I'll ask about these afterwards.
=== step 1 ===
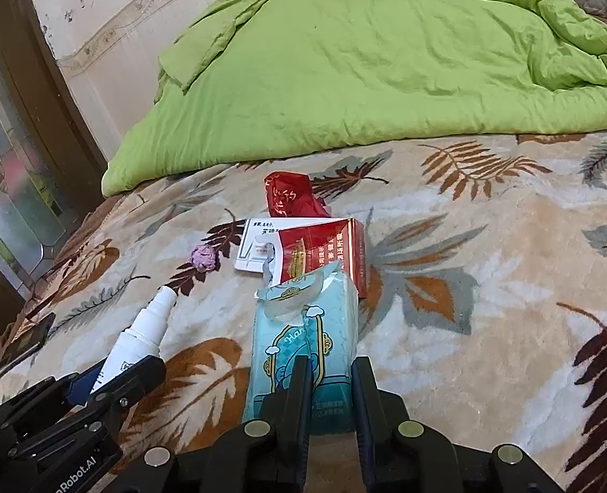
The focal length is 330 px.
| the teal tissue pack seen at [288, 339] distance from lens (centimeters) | 13 |
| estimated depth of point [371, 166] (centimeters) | 40 |
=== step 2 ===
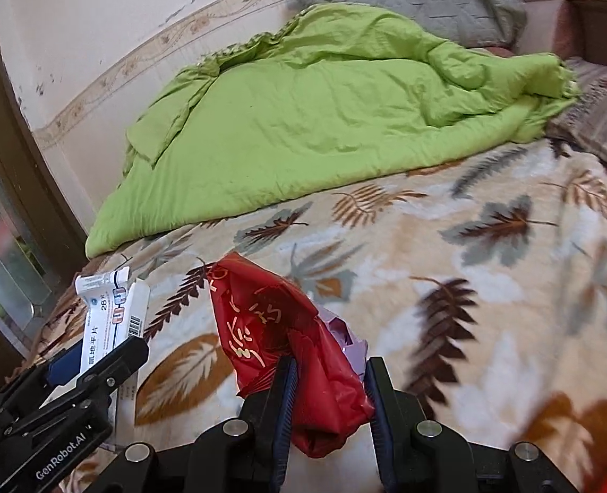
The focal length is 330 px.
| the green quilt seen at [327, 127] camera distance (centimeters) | 67 |
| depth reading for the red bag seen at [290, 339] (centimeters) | 12 |
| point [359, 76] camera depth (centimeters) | 68 |
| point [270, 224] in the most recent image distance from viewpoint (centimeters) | 59 |
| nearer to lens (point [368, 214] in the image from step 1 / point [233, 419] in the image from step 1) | point [233, 419] in the image from step 1 |
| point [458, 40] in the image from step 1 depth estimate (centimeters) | 43 |
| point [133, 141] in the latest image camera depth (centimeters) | 81 |
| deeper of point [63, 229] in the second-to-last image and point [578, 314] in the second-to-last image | point [63, 229] in the second-to-last image |
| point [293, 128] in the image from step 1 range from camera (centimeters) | 49 |
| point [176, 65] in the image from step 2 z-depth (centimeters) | 93 |
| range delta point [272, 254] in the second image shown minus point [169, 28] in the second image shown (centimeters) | -37 |
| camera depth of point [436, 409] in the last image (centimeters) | 20 |
